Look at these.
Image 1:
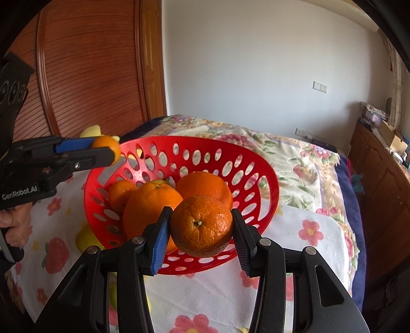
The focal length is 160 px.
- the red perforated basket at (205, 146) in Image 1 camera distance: 281 millimetres
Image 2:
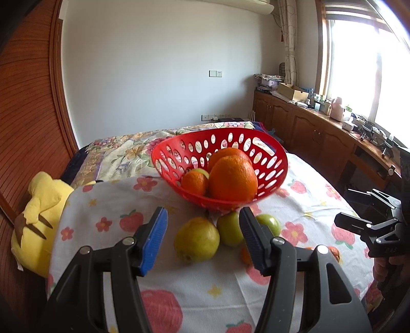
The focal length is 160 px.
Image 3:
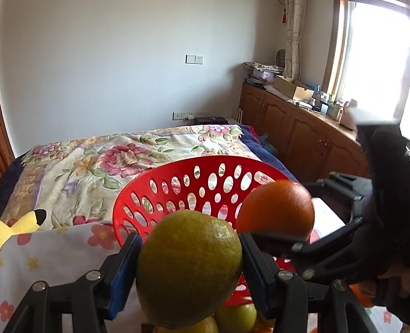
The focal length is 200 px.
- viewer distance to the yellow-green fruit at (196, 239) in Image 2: 182 millimetres
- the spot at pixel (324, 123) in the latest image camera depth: 1229 millimetres
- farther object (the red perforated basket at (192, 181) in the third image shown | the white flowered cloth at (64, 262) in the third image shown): The red perforated basket
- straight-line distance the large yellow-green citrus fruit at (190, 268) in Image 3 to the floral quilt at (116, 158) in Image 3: 949 millimetres
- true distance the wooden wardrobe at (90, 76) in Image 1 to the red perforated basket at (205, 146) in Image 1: 854 millimetres
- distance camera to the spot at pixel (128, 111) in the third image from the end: 971 millimetres
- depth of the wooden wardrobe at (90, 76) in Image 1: 605 millimetres
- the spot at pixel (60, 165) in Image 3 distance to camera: 786 millimetres
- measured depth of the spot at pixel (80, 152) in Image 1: 103 millimetres
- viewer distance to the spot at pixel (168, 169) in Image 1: 289 millimetres
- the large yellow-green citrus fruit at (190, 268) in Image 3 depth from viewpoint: 77 millimetres
